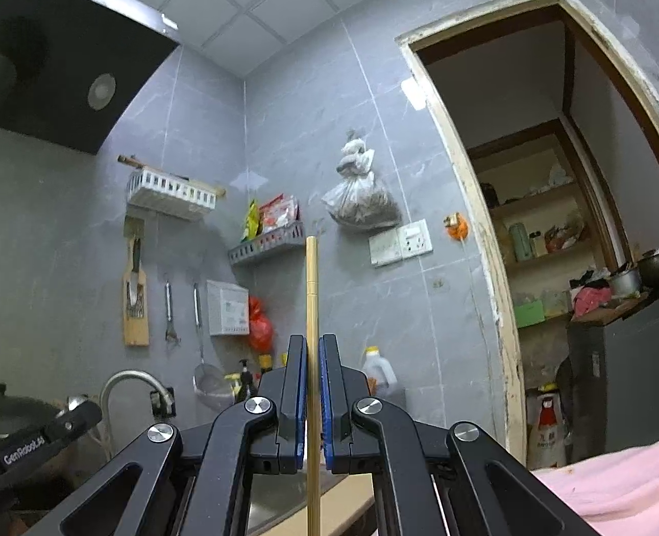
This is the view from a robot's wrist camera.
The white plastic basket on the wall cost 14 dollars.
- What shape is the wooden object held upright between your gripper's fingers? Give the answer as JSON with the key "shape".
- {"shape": "long thin rod"}
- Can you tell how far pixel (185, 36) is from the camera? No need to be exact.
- 100 cm.
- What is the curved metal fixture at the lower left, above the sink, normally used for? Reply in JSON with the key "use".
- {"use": "dispensing water"}
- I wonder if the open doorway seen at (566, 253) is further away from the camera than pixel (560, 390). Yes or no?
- Yes.
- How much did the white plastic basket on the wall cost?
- The white plastic basket cost 14 dollars.
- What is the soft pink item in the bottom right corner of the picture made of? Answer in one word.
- Fabric
